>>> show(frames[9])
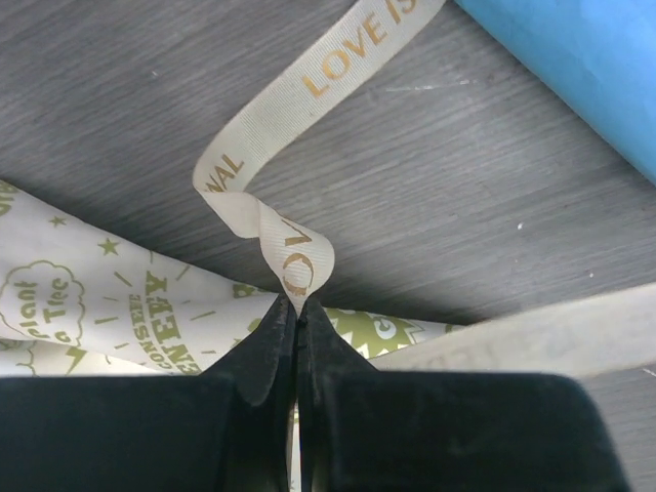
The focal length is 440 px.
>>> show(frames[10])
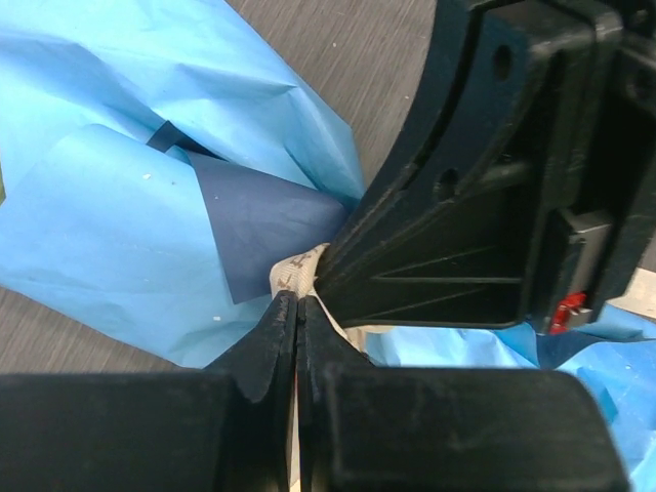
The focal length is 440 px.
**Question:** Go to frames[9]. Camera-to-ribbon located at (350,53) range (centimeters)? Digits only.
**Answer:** 18.1

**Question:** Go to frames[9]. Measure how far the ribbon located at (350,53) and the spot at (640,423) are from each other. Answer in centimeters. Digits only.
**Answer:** 26.2

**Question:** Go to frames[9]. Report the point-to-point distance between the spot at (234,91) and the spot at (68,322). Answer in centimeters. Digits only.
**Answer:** 12.1

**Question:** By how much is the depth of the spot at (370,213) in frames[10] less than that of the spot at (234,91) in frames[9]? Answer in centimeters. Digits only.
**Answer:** 4.4

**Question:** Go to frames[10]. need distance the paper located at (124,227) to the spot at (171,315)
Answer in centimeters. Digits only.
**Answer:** 4.3

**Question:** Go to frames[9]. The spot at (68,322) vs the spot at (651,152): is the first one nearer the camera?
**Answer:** No

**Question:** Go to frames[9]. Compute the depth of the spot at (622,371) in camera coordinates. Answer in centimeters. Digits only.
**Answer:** 24.7

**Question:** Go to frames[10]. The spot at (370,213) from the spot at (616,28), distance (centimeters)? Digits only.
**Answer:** 7.8

